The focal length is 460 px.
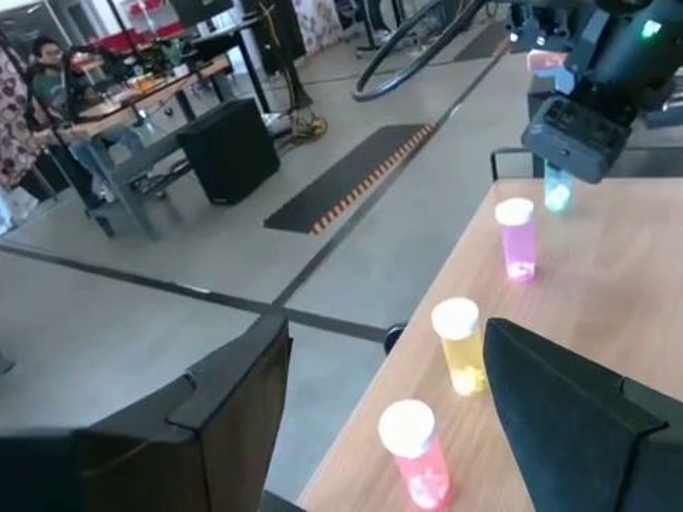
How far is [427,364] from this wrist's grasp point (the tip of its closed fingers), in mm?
221

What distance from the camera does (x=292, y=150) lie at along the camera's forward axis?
392.6cm

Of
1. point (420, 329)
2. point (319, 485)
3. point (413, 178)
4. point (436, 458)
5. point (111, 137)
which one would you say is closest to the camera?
point (436, 458)

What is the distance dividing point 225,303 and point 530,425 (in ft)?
7.67

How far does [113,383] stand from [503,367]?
2.31 metres

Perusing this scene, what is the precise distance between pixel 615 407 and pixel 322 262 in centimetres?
232.0

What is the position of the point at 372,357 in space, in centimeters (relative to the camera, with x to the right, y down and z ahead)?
(11.6, 38.1, 172.2)

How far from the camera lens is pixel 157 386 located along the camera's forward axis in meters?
1.97

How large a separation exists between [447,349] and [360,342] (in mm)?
1571

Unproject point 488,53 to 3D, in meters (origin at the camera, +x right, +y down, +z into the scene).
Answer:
(1.469, -2.017, 4.537)

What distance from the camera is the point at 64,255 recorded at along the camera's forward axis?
352.8 centimetres

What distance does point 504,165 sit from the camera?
2.57 m

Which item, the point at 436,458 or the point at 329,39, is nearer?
the point at 436,458

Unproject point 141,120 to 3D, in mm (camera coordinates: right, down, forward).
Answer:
(-1373, -935, 3204)

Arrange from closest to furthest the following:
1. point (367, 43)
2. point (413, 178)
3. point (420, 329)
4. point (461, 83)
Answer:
point (420, 329) < point (413, 178) < point (461, 83) < point (367, 43)

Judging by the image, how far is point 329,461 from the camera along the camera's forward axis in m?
0.28

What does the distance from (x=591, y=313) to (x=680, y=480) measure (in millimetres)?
289

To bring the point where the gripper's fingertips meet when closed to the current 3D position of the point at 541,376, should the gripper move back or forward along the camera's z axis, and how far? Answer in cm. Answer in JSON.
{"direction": "back", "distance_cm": 2.8}

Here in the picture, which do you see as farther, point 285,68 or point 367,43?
point 367,43

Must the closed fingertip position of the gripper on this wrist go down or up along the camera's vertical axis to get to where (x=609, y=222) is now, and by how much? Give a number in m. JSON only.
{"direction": "up", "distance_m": 0.048}

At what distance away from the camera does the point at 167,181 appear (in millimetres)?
3460

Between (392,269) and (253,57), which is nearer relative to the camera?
(392,269)

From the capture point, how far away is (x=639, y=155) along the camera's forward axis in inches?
82.71

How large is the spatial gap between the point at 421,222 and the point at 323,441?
128.8cm

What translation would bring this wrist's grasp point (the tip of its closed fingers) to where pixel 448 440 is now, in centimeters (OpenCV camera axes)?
(5.0, 8.8, 15.7)

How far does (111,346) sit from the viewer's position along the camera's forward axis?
2.33 metres

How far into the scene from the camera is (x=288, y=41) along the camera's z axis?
455.0 centimetres
